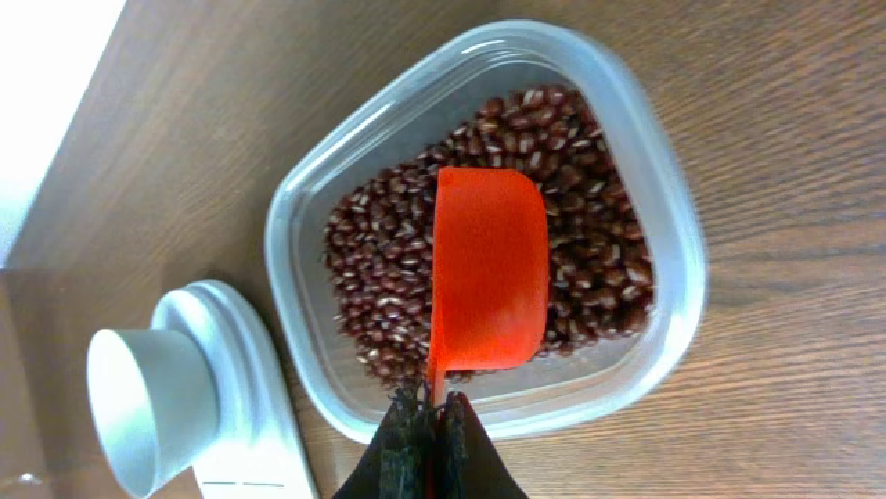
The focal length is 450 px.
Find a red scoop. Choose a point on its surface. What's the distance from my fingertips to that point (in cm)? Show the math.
Where the fingertips would meet: pixel (438, 414), depth ≈ 9.5 cm
Red scoop: pixel (490, 222), depth ≈ 10.2 cm
Ahead = object depth - fingertip depth = 10.2 - 9.5 = 0.7 cm
Right of the fingertips ≈ 1.2 cm
Down from the fingertips ≈ -4.1 cm
Straight-line distance = √(ahead² + right² + down²) = √(0.7² + 1.2² + (-4.1)²) = 4.3 cm
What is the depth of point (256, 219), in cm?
33.6
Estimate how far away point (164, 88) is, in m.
0.406
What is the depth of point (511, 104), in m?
0.151
